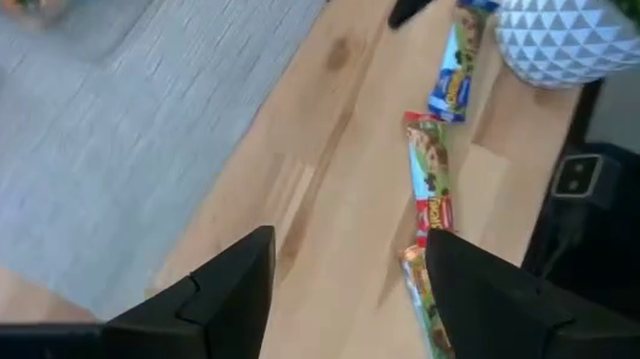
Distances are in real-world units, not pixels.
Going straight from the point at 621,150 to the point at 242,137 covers 0.404 m.
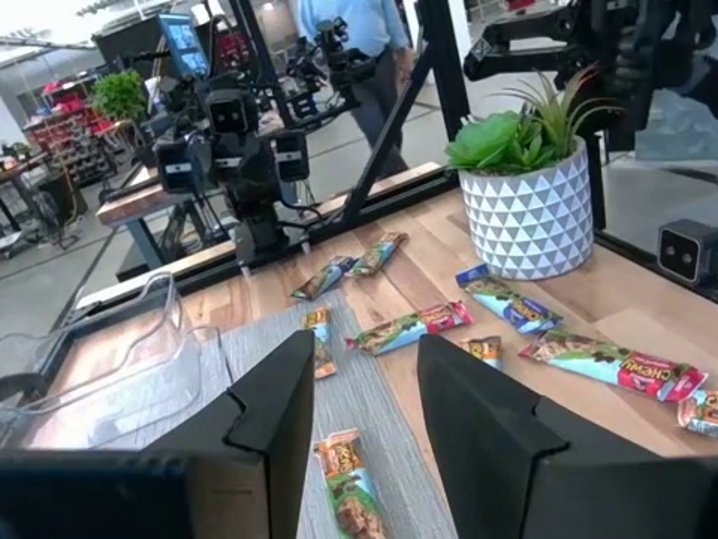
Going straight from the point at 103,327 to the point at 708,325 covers 0.829 m.
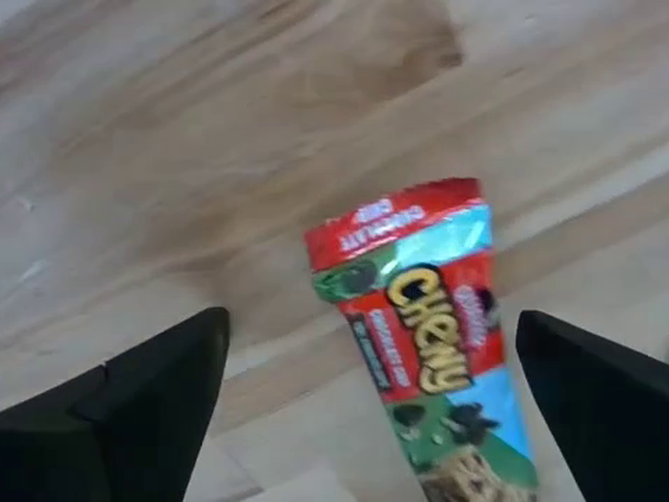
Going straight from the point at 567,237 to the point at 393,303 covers 0.046 m.
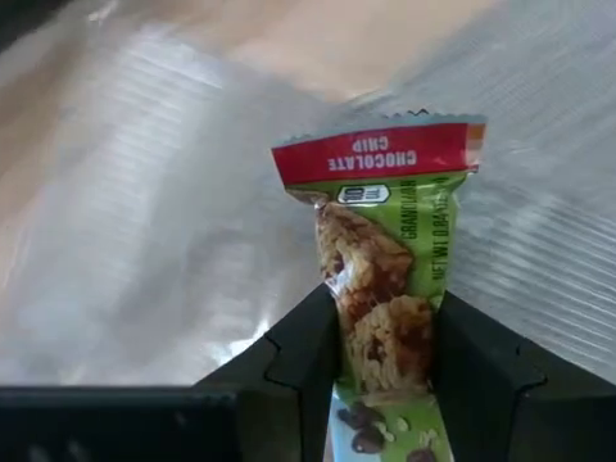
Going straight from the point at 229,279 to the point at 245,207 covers 0.021 m.
